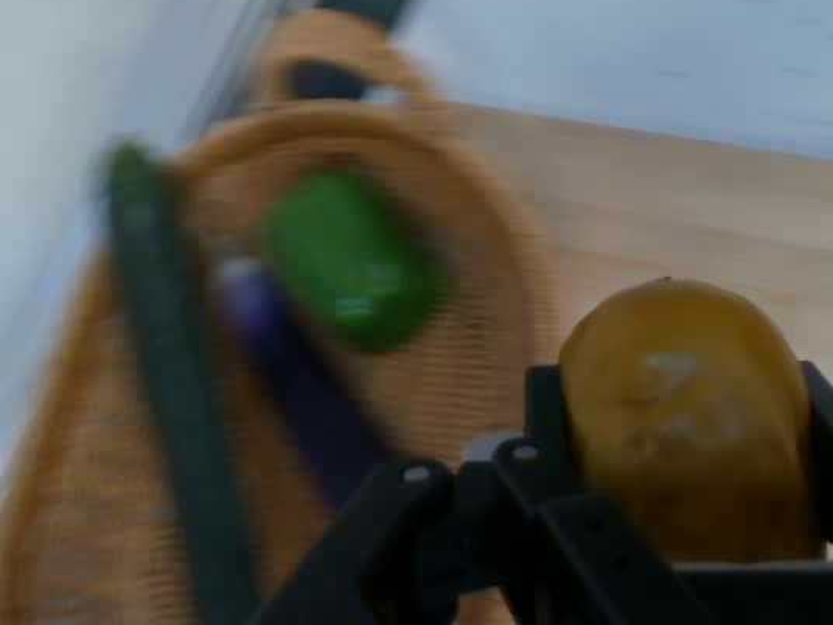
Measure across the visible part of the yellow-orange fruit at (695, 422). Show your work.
Actual span ≈ 4.0 cm
Edges: (572, 435), (809, 411)
Span in the image = √((809 − 572)² + (435 − 411)²) = 238 px
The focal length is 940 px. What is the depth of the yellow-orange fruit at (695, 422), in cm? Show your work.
Depth = focal length × actual span ÷ span in the image = 940 × 4.0 ÷ 238 = 15.8 cm
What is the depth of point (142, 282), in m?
0.43
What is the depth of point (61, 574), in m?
0.47
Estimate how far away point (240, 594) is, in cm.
39.5
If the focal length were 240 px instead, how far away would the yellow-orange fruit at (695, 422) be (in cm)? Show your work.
Depth = focal length × actual span ÷ span in the image = 240 × 4.0 ÷ 238 = 4.0 cm
